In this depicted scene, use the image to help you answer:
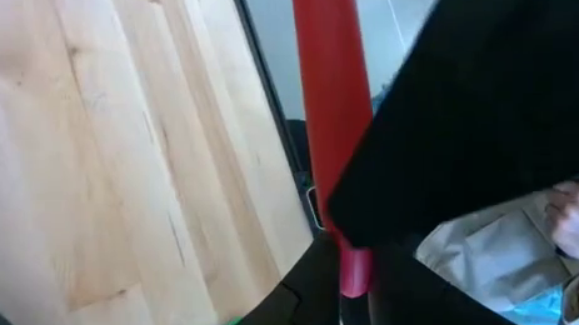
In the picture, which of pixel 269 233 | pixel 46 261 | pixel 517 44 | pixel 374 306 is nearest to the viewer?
pixel 517 44

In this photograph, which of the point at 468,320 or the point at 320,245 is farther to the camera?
the point at 320,245

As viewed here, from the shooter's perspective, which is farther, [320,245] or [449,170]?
[320,245]

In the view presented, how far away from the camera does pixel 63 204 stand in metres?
0.235

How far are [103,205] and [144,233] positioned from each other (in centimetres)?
3.1

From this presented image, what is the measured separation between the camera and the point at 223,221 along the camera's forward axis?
0.321m

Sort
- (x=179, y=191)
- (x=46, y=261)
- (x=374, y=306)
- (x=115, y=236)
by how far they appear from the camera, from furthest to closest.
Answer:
1. (x=179, y=191)
2. (x=115, y=236)
3. (x=46, y=261)
4. (x=374, y=306)

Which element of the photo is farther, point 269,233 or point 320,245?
point 269,233

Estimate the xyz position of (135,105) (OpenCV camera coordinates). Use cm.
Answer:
(-10.7, -4.0, 29.3)

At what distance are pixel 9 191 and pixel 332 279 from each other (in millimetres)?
208

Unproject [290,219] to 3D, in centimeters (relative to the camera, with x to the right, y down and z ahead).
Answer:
(0.2, 5.4, 38.5)

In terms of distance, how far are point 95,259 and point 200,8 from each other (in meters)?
0.245

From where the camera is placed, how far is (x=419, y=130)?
6.0 cm

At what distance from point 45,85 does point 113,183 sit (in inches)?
2.68

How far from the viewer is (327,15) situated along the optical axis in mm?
93

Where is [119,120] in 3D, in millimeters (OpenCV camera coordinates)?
(-113, -28, 279)

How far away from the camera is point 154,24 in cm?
33.1

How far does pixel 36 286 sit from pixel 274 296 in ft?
0.637

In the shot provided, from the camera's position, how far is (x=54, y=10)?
269 mm

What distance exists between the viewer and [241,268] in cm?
31.9

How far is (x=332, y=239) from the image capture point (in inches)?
3.92

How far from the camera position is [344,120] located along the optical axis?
0.091m

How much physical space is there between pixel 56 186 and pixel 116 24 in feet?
0.431
